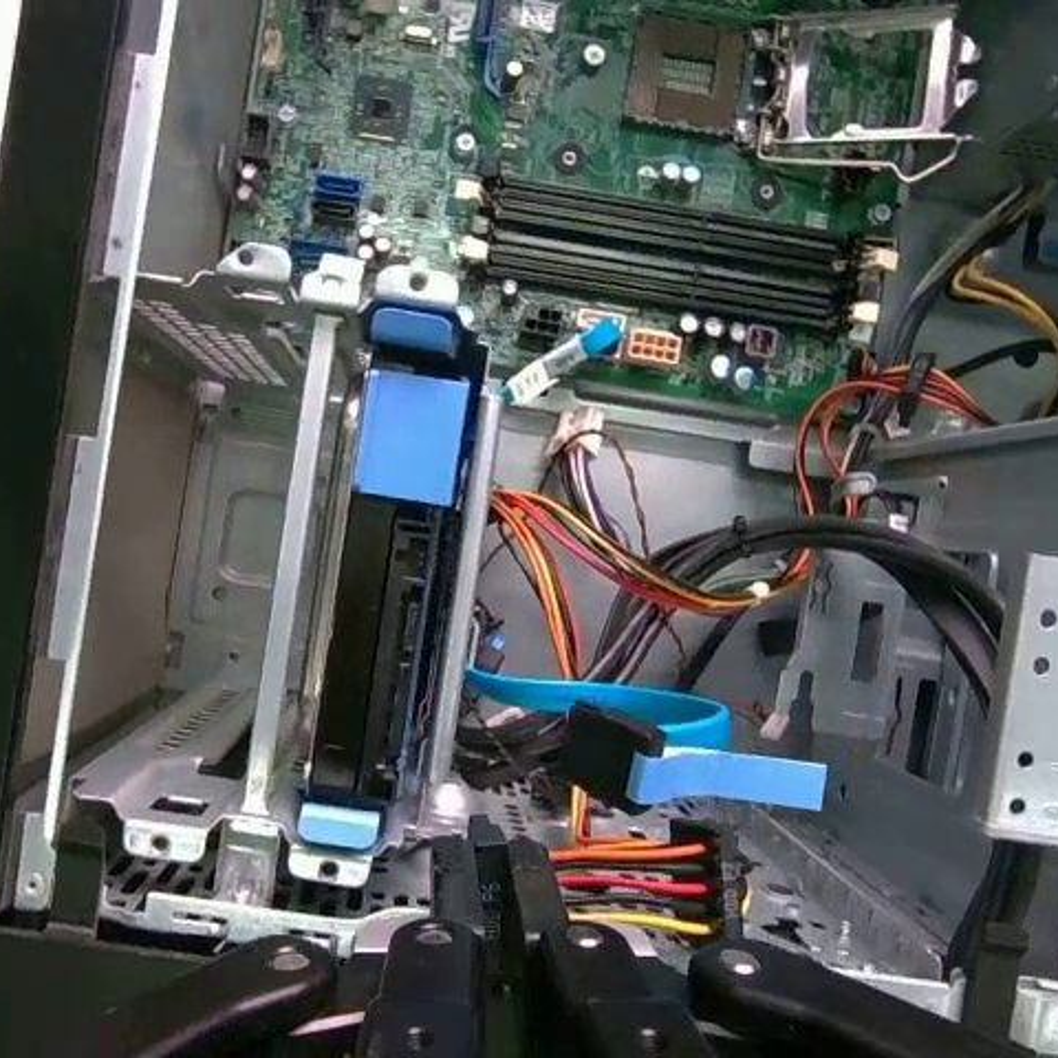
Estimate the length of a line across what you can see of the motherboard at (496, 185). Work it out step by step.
Real size ≈ 24.8 cm
Edges: (234, 166), (893, 216)
Size in the image = √((893 − 234)² + (216 − 166)²) = 661 px
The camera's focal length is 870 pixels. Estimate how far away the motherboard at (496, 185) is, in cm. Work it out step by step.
Depth = focal length × real size ÷ size in the image = 870 × 24.8 ÷ 661 = 32.6 cm
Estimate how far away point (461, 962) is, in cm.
10.5
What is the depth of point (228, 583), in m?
0.340
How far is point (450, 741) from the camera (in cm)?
19.9
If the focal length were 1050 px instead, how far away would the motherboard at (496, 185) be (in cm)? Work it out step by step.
Depth = focal length × real size ÷ size in the image = 1050 × 24.8 ÷ 661 = 39.4 cm
